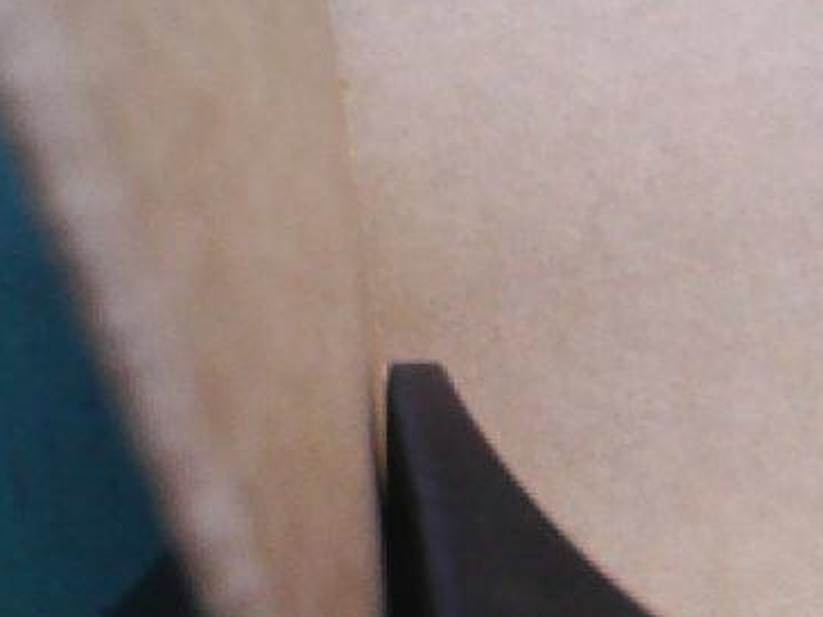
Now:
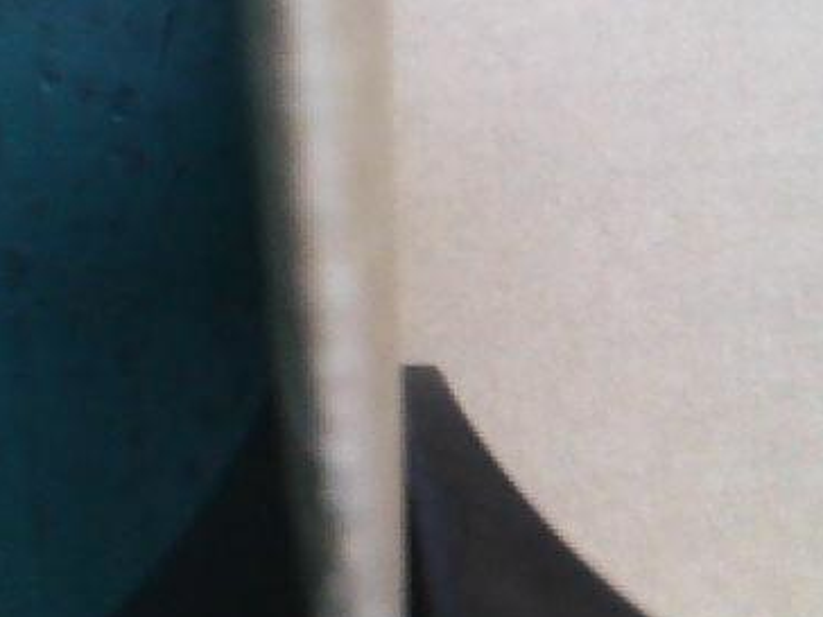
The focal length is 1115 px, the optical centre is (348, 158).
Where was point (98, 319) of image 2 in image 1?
[51, 297]
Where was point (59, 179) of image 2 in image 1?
[8, 177]
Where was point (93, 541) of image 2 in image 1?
[65, 498]
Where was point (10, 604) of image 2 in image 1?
out of view
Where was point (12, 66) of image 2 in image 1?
out of view
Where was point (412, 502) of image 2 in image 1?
on the gripper
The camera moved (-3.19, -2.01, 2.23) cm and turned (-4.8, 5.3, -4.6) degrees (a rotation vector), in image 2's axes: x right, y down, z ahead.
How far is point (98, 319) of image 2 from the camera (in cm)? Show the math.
In image 1: (51, 297)
Lens distortion: small
Corrected for the turn = (51, 297) rotated by (4.8, -5.3, 4.6) degrees = (-67, 177)
Disparity in x = -67 - 98 = -165 px
Pixels from centre = -67 - 348 = -415 px
Depth = (focal length * move right - pixels from centre * move ahead) / disparity = (1115 * (-3.19) - (-415) * 2.23) / (-165) = (-3556.85 - (-925.45)) / (-165) = -2631.4 / (-165) = 15.9 cm
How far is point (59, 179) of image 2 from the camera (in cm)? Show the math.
In image 1: (8, 177)
Lens distortion: small
Corrected for the turn = (8, 177) rotated by (4.8, -5.3, 4.6) degrees = (-106, 50)
Disparity in x = -106 - 59 = -165 px
Pixels from centre = -106 - 348 = -454 px
Depth = (focal length * move right - pixels from centre * move ahead) / disparity = (1115 * (-3.19) - (-454) * 2.23) / (-165) = (-3556.85 - (-1012.42)) / (-165) = -2544.43 / (-165) = 15.4 cm
